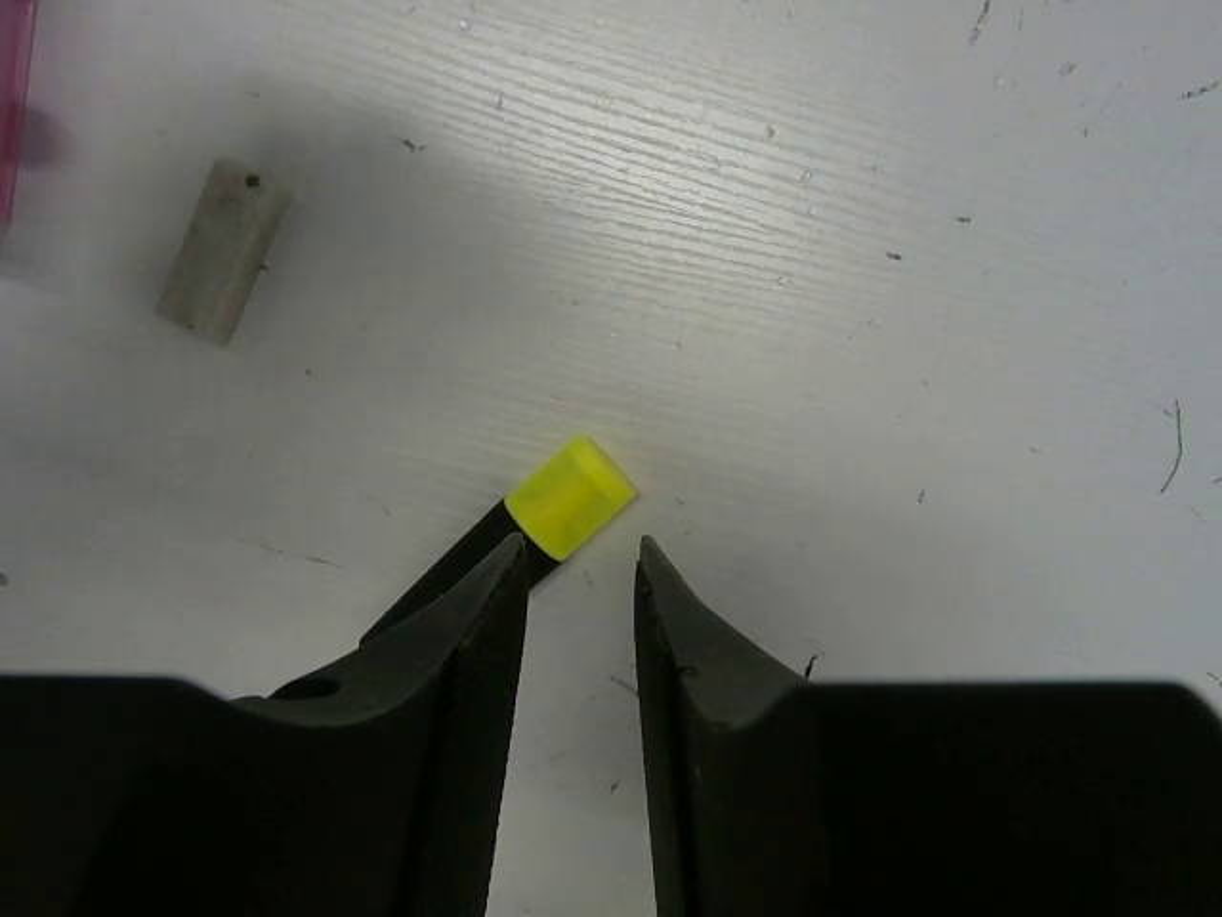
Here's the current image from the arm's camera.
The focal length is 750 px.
What's the distance between the whitish eraser located at (239,211) and the yellow-ended black highlighter located at (575,495)? -> 13.4cm.
Can u tell how long the whitish eraser located at (239,211) is -> 5.4cm.
